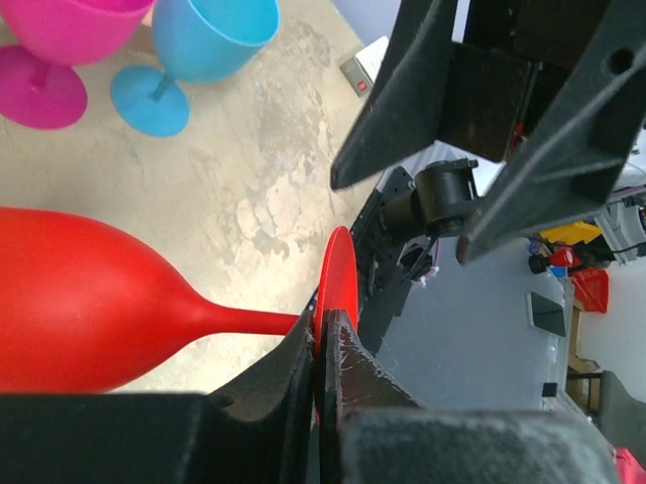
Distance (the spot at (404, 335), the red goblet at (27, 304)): 49.0 cm.
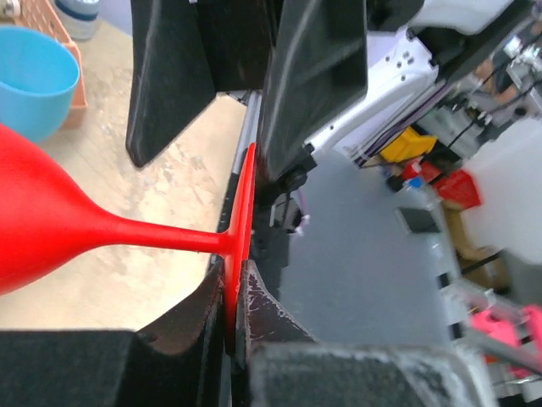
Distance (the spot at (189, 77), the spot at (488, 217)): 313.4 cm.
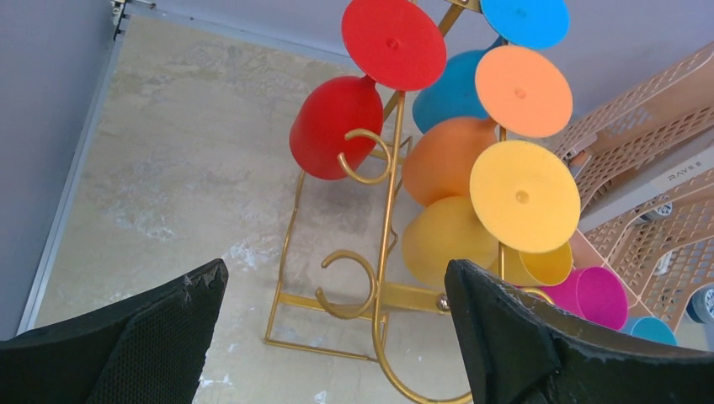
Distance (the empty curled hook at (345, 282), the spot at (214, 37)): 43.4 cm.
